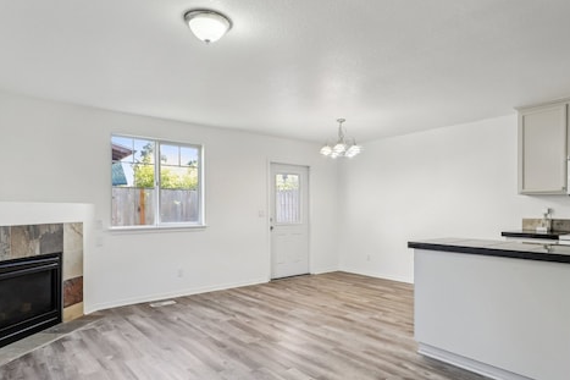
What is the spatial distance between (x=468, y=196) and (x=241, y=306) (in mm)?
3681

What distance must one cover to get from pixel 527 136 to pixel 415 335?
119 inches

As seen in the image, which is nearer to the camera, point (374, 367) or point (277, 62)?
point (374, 367)

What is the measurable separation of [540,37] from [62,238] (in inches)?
201

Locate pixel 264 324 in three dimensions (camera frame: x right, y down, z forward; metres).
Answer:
(-0.21, 1.51, 4.03)

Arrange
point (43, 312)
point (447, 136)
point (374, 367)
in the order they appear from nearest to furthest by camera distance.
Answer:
point (374, 367) < point (43, 312) < point (447, 136)

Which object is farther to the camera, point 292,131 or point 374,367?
point 292,131

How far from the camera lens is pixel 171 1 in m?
2.46

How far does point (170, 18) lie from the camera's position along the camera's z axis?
269 cm

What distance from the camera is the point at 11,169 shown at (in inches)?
177

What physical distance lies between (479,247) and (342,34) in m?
1.92

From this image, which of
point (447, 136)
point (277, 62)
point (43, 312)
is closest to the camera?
point (277, 62)

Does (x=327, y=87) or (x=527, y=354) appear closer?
(x=527, y=354)

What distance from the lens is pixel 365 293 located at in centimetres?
529

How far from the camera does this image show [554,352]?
2134 millimetres

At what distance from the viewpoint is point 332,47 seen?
9.77 feet

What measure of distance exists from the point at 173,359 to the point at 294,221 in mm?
4077

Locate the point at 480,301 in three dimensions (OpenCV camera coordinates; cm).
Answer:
(148, 84, 253)

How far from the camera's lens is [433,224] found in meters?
5.68

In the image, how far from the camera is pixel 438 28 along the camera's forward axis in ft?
8.50

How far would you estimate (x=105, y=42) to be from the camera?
3102 millimetres

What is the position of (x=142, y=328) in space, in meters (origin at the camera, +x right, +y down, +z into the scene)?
(-1.53, 1.52, 4.08)

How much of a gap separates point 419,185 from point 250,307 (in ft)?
11.1
